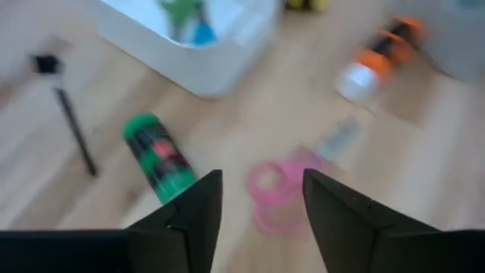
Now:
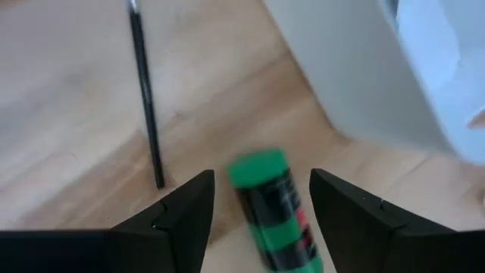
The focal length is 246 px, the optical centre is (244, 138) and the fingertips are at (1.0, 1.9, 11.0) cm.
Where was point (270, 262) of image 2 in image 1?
[152, 179]
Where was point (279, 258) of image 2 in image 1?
[155, 174]
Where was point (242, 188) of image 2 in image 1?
[129, 139]
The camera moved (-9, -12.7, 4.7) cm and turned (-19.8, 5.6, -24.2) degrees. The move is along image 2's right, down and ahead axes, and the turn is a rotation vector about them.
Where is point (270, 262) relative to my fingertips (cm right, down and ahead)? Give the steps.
Same point in image 1: (152, 179)
Lens distortion: small
Without the rotation = (152, 179) rotated by (19.8, -5.6, 24.2) degrees = (130, 45)
Disparity in y = 45 - 262 = -217 px
Pixels from centre = 45 - 138 = -93 px
Depth = (focal length * move down - pixels from centre * move ahead) / disparity = (246 * (-12.7) - (-93) * 4.7) / (-217) = (-3124.2 - (-437.1)) / (-217) = -2687.1 / (-217) = 12.4 cm
Right of the camera = (x - centre x) * depth / focal length = (270 - 244) * 12.4 / 246 = 1.3 cm
Down from the camera = (y - centre y) * depth / focal length = (262 - 138) * 12.4 / 246 = 6.3 cm
From the fingertips = (right, down, depth) - fingertips = (1.3, 6.3, 12.4) - (1.0, 1.9, 11.0) = (0.3, 4.4, 1.4) cm
Between the fingers? no
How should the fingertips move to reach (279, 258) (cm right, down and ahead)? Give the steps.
Same point in image 1: (155, 174)
Lens distortion: small
Without the rotation = (155, 174) rotated by (19.8, -5.6, 24.2) degrees = (134, 41)
Disparity in y = 41 - 258 = -217 px
Pixels from centre = 41 - 138 = -97 px
Depth = (focal length * move down - pixels from centre * move ahead) / disparity = (246 * (-12.7) - (-97) * 4.7) / (-217) = (-3124.2 - (-455.9)) / (-217) = -2668.3 / (-217) = 12.3 cm
Right of the camera = (x - centre x) * depth / focal length = (279 - 244) * 12.3 / 246 = 1.8 cm
Down from the camera = (y - centre y) * depth / focal length = (258 - 138) * 12.3 / 246 = 6.0 cm
From the fingertips = (right, down, depth) - fingertips = (1.8, 6.0, 12.3) - (1.0, 1.9, 11.0) = (0.8, 4.1, 1.3) cm
Between the fingers? no
